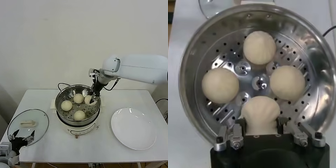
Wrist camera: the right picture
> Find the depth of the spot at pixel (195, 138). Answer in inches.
Around 17.5 in
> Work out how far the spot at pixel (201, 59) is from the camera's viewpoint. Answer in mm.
Around 337 mm
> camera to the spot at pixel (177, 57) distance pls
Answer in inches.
Around 19.7 in
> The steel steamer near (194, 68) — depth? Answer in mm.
Around 314 mm
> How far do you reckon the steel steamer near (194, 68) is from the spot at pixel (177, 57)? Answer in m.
Around 0.232 m
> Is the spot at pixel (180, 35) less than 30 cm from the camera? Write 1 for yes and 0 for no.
0
